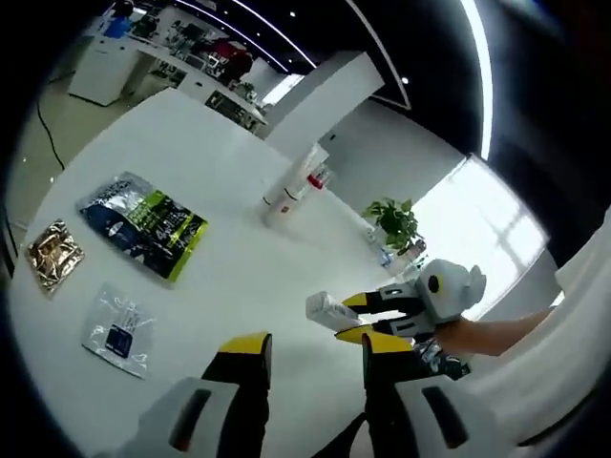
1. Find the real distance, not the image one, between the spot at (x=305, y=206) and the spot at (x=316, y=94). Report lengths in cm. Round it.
240cm
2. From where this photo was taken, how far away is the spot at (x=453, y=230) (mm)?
2130mm
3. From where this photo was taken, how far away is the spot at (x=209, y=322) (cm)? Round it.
17cm
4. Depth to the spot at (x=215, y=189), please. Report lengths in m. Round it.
0.34m
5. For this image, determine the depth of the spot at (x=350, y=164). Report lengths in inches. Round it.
122in
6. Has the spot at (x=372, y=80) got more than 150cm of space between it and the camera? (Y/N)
Y
